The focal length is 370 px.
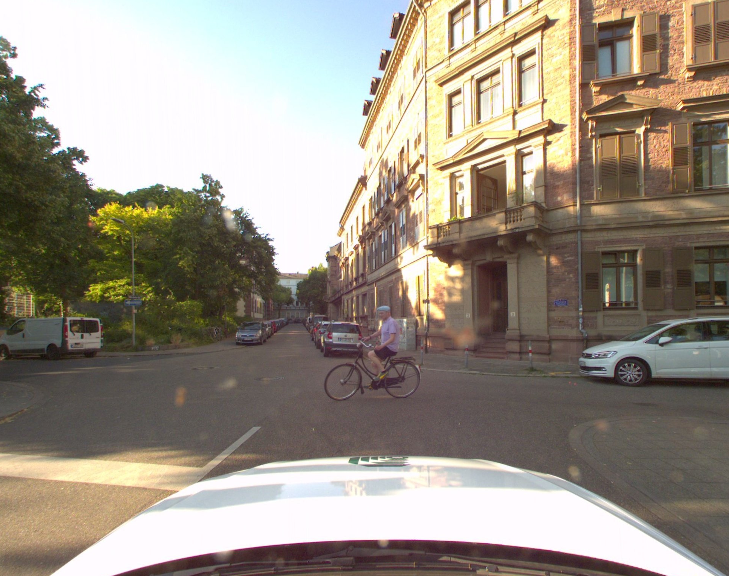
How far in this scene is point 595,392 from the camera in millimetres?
7427

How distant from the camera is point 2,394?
845 centimetres

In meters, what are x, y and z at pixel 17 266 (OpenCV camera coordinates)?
(-22.06, -1.28, 24.09)

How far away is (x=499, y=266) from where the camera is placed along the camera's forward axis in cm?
1612

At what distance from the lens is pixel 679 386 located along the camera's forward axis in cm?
811

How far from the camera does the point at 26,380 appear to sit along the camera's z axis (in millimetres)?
10604

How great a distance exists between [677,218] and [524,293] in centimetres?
507

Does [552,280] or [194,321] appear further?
[194,321]

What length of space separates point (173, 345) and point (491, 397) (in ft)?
64.3

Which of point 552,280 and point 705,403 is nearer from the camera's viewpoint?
point 705,403

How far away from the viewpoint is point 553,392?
7416mm

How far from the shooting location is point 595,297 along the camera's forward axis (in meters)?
12.2

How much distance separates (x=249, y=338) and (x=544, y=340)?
735 inches

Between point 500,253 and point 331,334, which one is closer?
point 500,253

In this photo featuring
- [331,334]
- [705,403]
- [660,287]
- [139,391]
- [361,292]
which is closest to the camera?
[705,403]

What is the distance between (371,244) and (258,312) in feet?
145

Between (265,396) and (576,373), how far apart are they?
891cm

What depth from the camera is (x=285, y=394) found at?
7.26m

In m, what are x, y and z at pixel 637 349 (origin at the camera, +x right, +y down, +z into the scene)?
(6.55, 1.45, 8.52)

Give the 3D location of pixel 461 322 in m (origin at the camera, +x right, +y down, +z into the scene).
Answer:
(4.21, 1.48, 15.66)

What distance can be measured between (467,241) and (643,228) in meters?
5.74

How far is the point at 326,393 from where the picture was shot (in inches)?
287

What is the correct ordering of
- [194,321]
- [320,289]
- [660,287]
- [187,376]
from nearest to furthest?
[187,376], [660,287], [194,321], [320,289]
